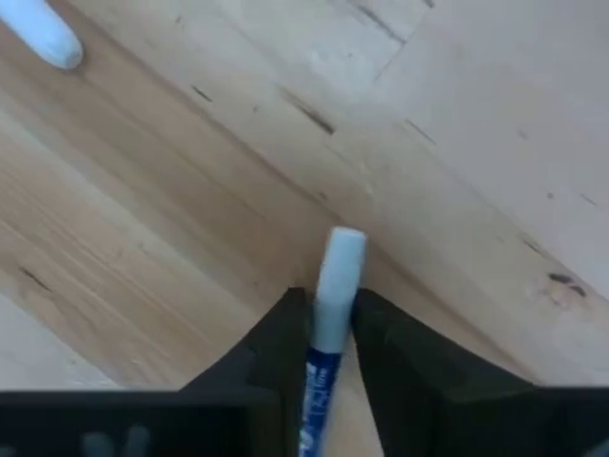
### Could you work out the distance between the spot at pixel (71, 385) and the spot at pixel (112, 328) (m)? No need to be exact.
0.02 metres

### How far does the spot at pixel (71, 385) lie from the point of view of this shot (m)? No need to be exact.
0.10 metres

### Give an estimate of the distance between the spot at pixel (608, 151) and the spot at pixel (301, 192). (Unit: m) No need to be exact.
0.07 metres

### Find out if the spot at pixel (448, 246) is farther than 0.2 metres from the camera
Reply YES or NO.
NO

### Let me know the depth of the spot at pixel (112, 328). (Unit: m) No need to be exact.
0.10 metres

